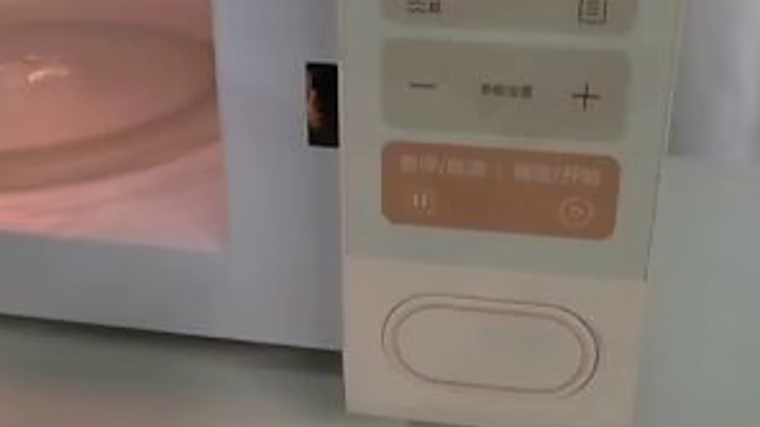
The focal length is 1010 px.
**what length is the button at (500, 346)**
Estimated 5.7cm.

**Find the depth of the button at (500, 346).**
26.9cm.

